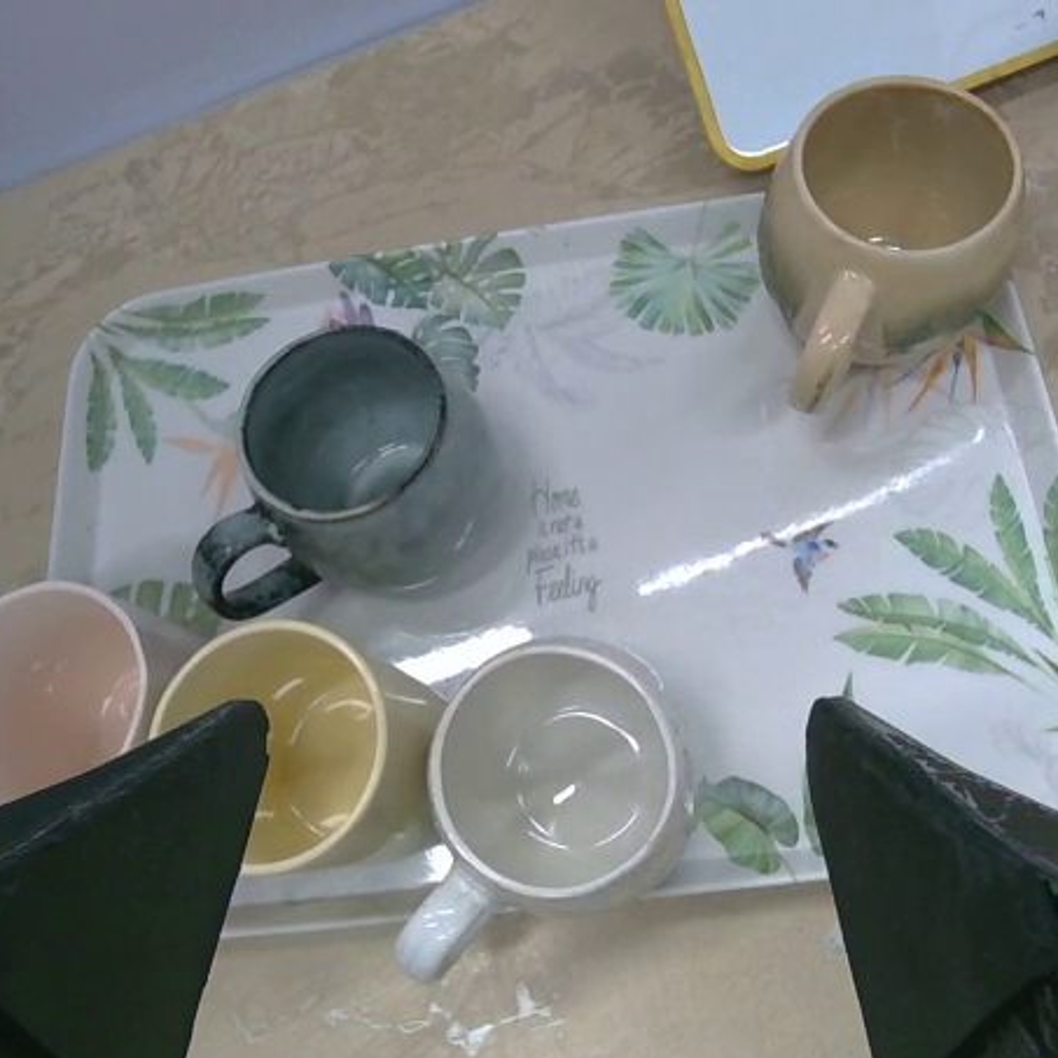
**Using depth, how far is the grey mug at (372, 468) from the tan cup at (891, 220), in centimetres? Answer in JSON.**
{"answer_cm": 25.7}

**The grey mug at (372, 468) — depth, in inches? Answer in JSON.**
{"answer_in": 16.0}

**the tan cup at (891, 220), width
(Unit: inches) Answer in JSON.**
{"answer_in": 3.8}

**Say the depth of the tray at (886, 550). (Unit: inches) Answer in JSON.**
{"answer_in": 15.0}

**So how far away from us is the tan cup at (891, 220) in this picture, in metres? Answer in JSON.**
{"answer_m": 0.404}

